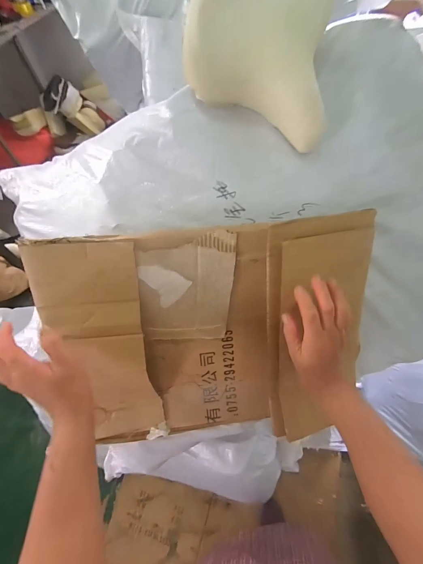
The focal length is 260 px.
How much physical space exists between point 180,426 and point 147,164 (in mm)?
470

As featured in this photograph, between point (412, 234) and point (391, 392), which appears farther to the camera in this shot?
point (391, 392)

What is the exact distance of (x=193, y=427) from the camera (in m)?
0.491

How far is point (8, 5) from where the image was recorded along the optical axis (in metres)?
1.563

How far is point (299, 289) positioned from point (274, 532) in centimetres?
109.5

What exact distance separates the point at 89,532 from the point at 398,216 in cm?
60.3

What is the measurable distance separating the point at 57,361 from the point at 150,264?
17.4 cm

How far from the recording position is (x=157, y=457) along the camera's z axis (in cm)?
50.7

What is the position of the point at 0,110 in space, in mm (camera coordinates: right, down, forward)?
(-1655, -1346, 2075)

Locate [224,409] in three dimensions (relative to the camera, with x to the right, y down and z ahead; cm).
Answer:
(2.4, 23.6, 49.0)

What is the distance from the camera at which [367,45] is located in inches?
16.42

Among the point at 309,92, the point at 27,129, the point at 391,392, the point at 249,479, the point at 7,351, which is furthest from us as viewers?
the point at 27,129

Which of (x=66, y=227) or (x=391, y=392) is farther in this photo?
(x=391, y=392)

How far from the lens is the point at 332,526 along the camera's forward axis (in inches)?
36.98

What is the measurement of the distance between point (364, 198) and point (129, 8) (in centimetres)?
81.7

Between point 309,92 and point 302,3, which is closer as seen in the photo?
point 302,3

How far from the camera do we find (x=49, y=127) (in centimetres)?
196.1

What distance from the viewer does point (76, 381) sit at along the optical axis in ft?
1.049

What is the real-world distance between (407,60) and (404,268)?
33.1 cm

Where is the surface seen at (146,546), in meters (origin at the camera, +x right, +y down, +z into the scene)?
(-0.241, 0.977, 0.975)

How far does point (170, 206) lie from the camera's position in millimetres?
445

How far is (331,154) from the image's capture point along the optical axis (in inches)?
17.43

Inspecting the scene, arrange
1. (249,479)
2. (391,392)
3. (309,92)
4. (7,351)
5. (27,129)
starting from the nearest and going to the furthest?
1. (7,351)
2. (309,92)
3. (249,479)
4. (391,392)
5. (27,129)
